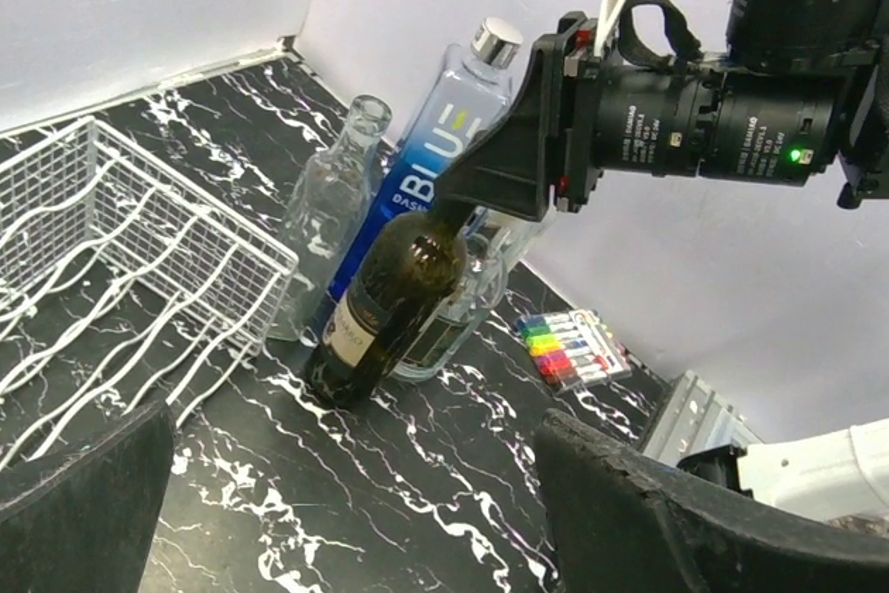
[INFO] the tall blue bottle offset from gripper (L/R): Right by 0.086 meters
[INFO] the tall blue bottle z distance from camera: 0.470 meters
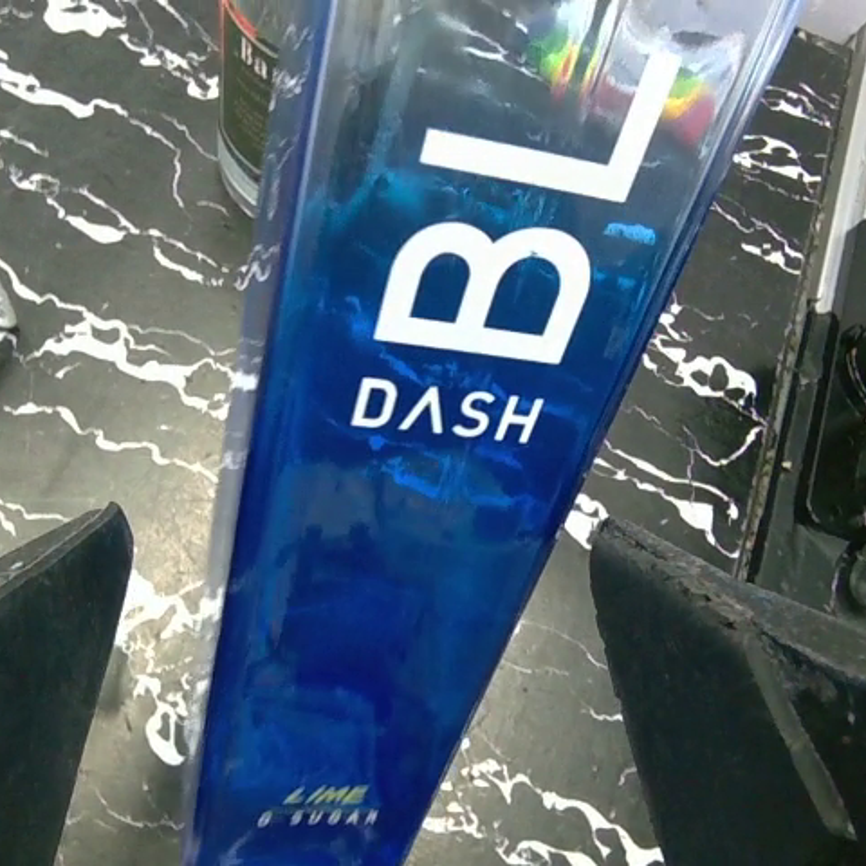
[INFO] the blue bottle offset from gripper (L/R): Right by 0.020 meters
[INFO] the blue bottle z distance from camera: 0.098 meters
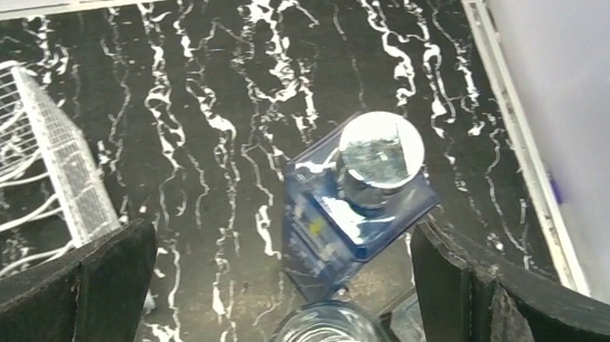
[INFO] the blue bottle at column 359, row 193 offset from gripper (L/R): Right by 0.029 meters
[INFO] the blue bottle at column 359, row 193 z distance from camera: 0.197 meters
